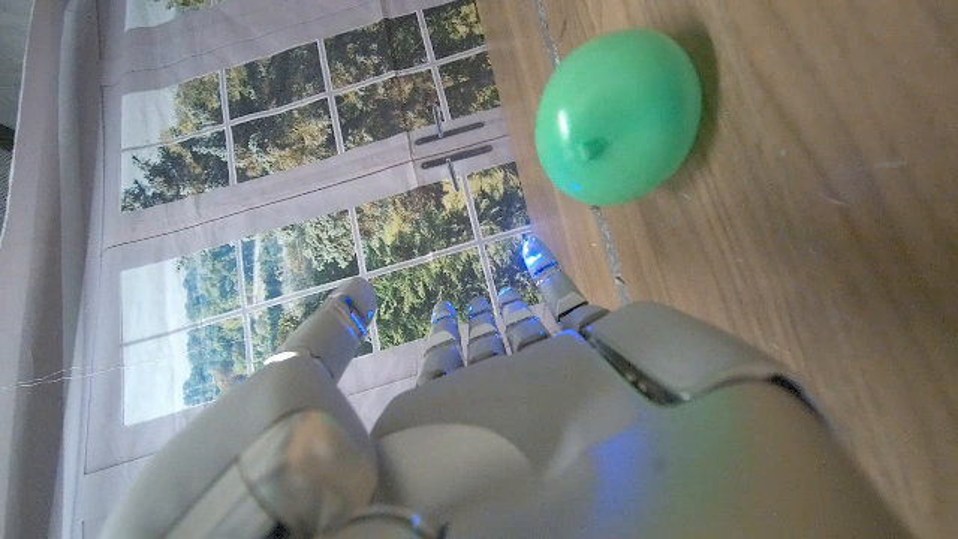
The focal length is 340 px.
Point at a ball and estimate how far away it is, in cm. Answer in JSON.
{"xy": [620, 107], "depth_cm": 13.7}
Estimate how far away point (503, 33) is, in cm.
47.2
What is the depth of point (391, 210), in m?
0.57
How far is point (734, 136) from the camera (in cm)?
13.8
